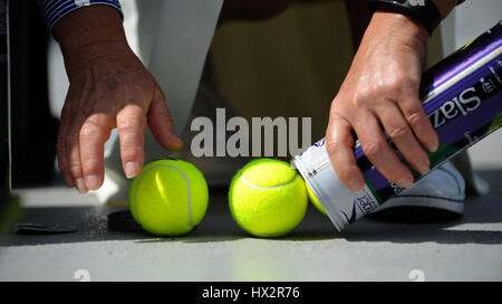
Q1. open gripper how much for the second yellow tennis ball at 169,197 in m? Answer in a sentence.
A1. I'd put it at 0.068 meters.

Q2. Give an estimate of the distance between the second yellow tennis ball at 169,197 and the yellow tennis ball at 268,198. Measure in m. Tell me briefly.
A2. About 0.082 meters.

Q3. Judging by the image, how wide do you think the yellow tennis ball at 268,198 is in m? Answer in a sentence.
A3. I'd estimate 0.066 meters.

